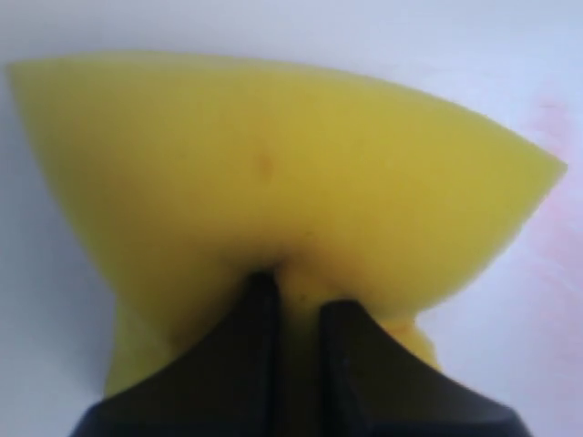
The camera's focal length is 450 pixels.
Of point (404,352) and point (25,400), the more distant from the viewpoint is point (25,400).
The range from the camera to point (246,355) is 7 centimetres.
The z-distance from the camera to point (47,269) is 14 centimetres.
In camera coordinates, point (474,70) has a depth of 14 centimetres.
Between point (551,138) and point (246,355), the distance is 12 centimetres.
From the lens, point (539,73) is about 14 centimetres away.
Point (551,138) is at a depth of 14 centimetres.
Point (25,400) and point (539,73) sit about 20 centimetres from each other.
